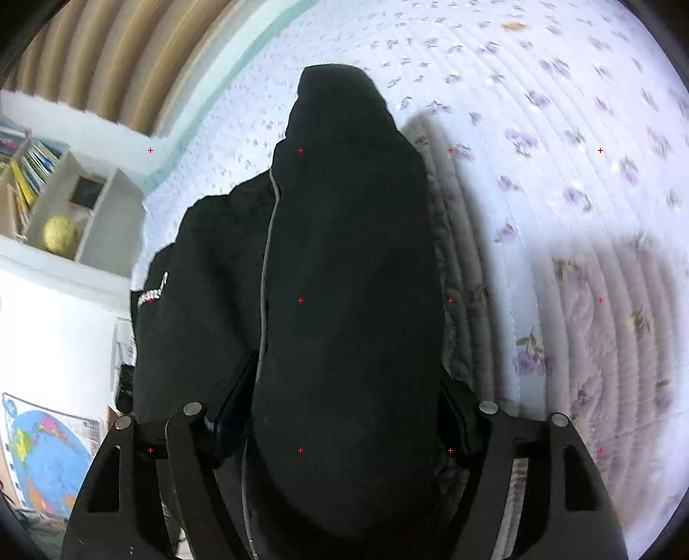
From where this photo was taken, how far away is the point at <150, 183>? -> 1.045 m
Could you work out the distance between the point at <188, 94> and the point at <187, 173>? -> 0.379 m
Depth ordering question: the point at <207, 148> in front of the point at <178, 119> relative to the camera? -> yes
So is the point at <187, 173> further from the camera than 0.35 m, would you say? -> yes
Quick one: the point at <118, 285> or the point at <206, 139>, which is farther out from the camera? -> the point at <118, 285>
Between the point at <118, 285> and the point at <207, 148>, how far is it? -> 0.790 m
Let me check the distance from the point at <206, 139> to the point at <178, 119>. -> 0.352 m
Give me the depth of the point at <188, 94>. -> 0.698 m
